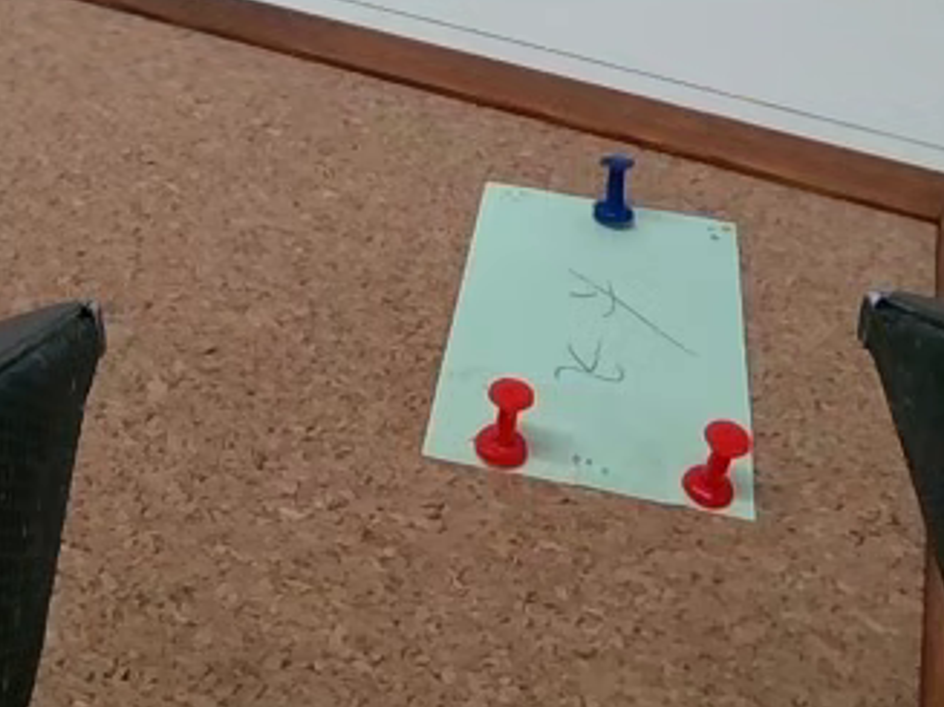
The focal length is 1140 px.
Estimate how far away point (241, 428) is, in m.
0.176
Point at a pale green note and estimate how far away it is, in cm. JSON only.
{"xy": [619, 321], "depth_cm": 20.3}
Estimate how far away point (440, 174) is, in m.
0.236
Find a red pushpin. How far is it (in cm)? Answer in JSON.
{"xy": [708, 480], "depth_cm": 17.3}
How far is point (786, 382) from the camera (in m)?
0.193
